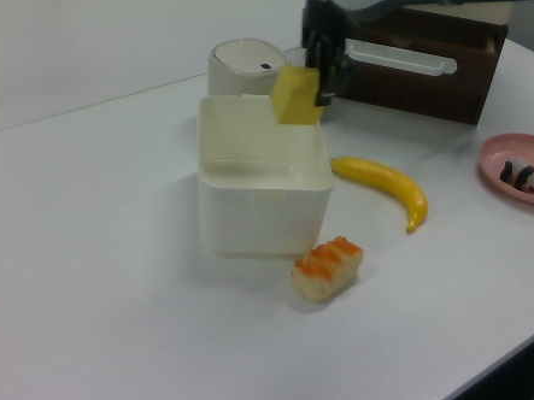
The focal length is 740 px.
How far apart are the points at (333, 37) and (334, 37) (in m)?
0.002
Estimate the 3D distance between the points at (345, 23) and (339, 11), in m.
0.021
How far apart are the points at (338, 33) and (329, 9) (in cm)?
3.8
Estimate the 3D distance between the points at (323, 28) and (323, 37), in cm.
3.9
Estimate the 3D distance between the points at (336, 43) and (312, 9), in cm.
5.6
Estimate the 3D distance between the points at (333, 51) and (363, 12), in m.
0.188
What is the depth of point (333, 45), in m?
0.947
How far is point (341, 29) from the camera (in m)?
0.932
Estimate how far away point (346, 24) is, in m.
0.929
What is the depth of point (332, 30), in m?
0.933
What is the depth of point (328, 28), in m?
0.931
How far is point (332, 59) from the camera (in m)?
0.976
